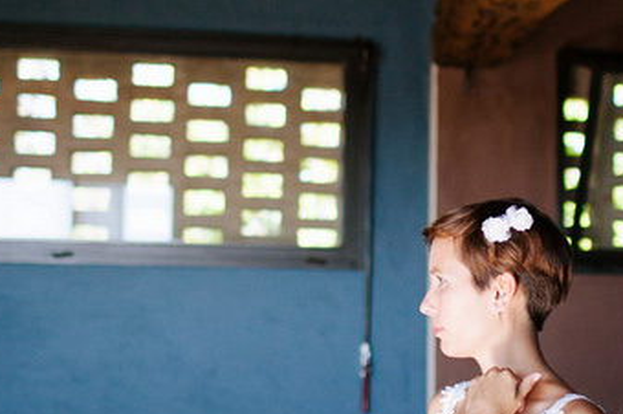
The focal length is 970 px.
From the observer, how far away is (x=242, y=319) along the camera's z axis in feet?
13.6

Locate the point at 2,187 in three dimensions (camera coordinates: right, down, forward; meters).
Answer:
(-1.28, -0.08, 4.13)

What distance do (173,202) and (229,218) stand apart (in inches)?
9.8

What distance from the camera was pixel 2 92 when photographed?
416 centimetres

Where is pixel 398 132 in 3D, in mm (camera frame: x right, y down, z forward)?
(384, -326, 4236)

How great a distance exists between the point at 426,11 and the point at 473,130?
580 mm

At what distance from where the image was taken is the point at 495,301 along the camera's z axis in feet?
6.60

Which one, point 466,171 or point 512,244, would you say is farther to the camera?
point 466,171

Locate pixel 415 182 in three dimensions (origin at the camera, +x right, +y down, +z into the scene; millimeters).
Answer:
(454, -108, 4219)

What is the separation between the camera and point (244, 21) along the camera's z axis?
13.9 ft

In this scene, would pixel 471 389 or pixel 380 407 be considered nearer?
pixel 471 389

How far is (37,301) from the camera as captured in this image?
4128mm

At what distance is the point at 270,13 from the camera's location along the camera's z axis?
425 cm

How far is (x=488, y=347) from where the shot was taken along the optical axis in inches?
79.6

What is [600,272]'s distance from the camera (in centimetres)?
414

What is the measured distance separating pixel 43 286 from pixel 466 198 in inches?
71.6

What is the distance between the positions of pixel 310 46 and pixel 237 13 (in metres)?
0.35

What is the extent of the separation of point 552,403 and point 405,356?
87.5 inches

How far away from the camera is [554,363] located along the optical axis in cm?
412

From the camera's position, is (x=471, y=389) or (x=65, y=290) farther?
(x=65, y=290)

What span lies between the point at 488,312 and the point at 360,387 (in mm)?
2207
